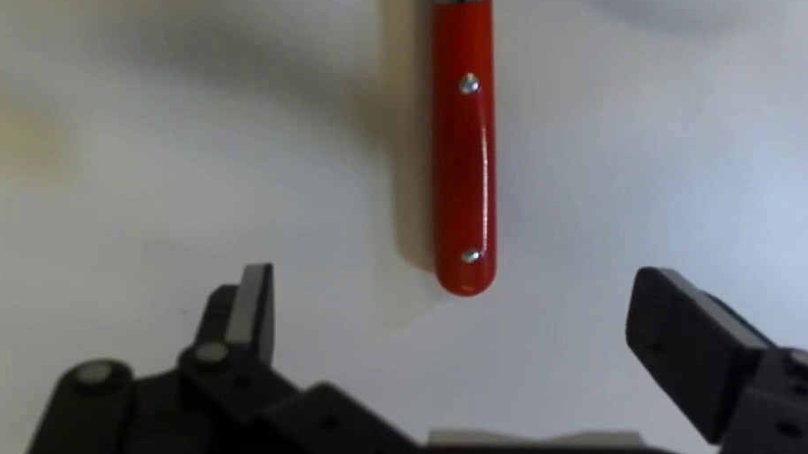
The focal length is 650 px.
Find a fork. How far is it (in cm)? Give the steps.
Position in the image: (466, 154)
Edges: (431, 95), (494, 95)
Span in pixels = 494 - 431 = 63 px
True span ≈ 1.6 cm
Distance from the camera = focal length · true span / span in pixels = 650 · 1.6 / 63 = 16.5 cm
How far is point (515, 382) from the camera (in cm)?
22.4
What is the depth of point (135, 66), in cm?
17.4
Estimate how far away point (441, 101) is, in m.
0.17
